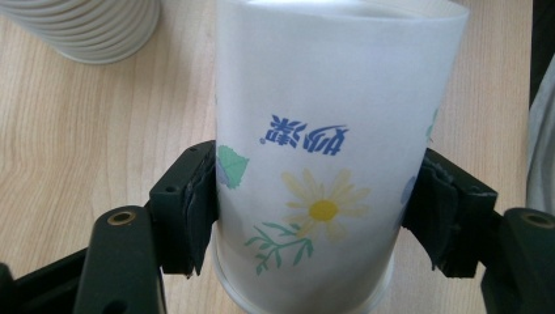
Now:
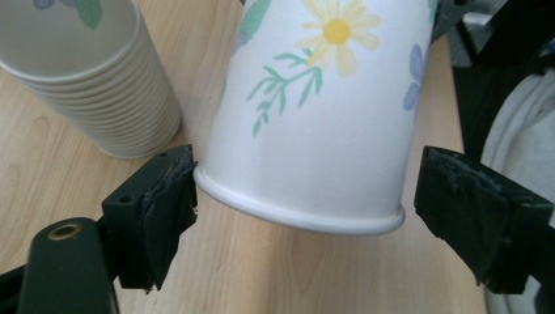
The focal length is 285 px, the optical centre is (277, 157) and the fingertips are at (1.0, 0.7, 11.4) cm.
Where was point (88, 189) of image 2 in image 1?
[51, 103]
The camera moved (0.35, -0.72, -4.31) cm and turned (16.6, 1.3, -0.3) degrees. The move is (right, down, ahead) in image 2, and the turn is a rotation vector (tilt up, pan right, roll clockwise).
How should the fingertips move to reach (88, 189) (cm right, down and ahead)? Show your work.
Same point in image 1: (51, 103)
Lens distortion: small
With the camera's turn undone = (51, 103) rotated by (-16.6, -1.3, 0.3) degrees = (43, 185)
Parallax in x = 43 − 88 = -45 px
Pixels from centre = 43 − 277 = -234 px
Depth = (focal length × move right − pixels from centre × move ahead) / parallax = (285 × 0.35 − (-234) × (-4.31)) / (-45) = (99.75 − 1008.54) / (-45) = -908.79 / (-45) = 20.2 cm
Right of the camera = (x − centre x) × depth / focal length = (88 − 277) × 20.2 / 285 = -13.4 cm
Down from the camera = (y − centre y) × depth / focal length = (189 − 157) × 20.2 / 285 = 2.3 cm
Offset = (right, down, depth) − fingertips = (-13.4, 2.3, 20.2) − (1.0, 0.7, 11.4) = (-14.4, 1.6, 8.8) cm
Would closing now pinch that exact spot? no
